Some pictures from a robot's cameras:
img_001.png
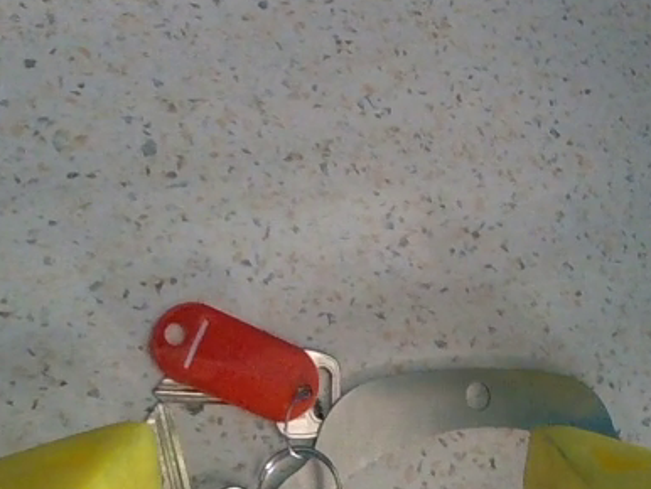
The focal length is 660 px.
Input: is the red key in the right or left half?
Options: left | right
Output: left
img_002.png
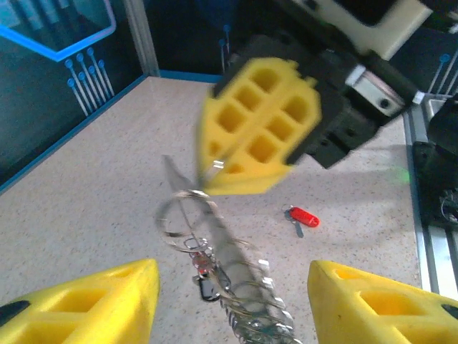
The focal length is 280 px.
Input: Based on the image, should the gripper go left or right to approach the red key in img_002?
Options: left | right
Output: right
